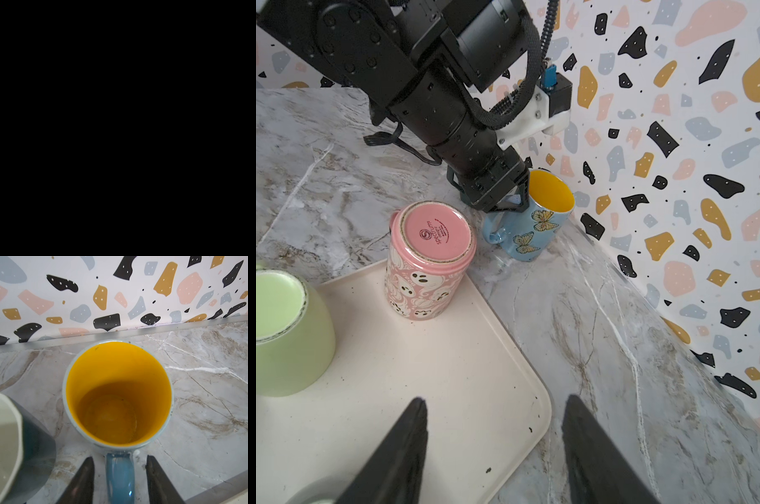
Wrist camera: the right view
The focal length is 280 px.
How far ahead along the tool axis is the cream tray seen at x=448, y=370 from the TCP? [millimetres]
173 millimetres
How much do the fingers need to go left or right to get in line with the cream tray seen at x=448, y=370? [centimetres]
Left: 5.2 centimetres
